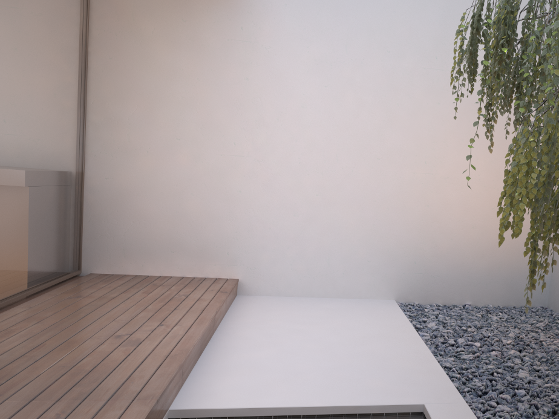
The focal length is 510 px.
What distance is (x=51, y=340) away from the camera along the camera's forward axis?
2806 millimetres

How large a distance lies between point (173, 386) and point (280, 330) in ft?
3.80

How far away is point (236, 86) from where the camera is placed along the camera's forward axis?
431cm

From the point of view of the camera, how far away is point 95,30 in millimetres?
4335

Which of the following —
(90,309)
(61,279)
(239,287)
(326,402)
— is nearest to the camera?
(326,402)

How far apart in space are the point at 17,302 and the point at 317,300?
1944mm

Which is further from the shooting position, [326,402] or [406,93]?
[406,93]

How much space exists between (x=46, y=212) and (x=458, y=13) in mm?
3355

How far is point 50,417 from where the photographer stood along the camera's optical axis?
1.96m

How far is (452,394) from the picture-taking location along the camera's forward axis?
2341 mm

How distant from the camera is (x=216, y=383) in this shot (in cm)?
257

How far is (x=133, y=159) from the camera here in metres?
4.38

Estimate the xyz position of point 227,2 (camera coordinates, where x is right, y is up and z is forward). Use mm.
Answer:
(-384, 1568, 4267)

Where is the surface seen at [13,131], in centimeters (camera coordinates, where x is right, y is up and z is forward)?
(-143, 42, 346)

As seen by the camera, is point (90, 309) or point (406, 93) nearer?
point (90, 309)

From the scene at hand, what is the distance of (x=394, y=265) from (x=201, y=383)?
2.22 m

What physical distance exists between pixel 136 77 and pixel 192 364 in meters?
2.45

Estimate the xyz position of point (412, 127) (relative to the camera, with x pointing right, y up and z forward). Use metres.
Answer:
(1.09, 0.70, 4.25)

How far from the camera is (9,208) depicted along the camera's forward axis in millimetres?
3466

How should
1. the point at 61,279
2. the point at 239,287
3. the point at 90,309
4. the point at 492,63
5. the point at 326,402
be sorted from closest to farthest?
the point at 492,63 < the point at 326,402 < the point at 90,309 < the point at 61,279 < the point at 239,287

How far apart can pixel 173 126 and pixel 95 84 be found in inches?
23.2

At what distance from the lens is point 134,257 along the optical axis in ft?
14.5
